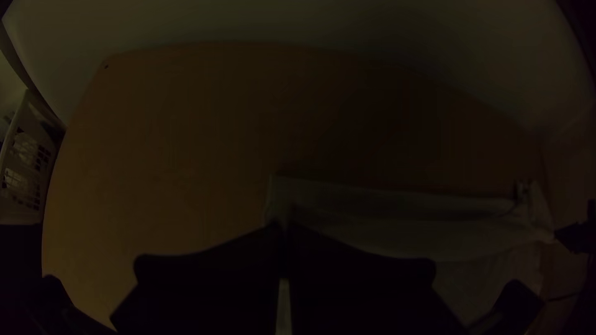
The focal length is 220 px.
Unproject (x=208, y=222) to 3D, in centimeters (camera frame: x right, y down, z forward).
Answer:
(-6.4, 4.5, 17.2)

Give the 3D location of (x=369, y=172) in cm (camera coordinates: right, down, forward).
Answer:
(8.4, 0.3, 20.2)

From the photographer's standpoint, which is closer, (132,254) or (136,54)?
(132,254)

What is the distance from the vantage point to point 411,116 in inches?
9.42

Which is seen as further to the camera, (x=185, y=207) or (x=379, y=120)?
(x=379, y=120)

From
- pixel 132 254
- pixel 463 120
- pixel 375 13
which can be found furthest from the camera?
pixel 463 120

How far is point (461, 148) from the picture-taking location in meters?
0.232

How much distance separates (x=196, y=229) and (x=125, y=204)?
83 millimetres

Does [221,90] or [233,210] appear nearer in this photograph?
[233,210]

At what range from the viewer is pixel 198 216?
173 mm

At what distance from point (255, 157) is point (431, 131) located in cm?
22.9

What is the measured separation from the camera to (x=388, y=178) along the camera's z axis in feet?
0.661

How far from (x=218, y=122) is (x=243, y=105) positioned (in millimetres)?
33

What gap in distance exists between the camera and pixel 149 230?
16.2 centimetres

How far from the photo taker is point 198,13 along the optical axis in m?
0.209

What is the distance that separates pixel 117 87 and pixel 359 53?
360mm

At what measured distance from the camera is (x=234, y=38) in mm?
257

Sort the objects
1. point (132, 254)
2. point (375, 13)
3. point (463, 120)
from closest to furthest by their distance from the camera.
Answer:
point (132, 254) < point (375, 13) < point (463, 120)

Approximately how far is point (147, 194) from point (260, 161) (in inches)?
4.53

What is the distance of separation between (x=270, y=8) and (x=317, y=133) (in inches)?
6.88

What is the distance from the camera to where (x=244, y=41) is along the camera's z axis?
263mm

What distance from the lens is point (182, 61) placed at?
0.790 ft

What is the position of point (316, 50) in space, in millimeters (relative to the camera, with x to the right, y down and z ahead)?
(45, -170, 269)
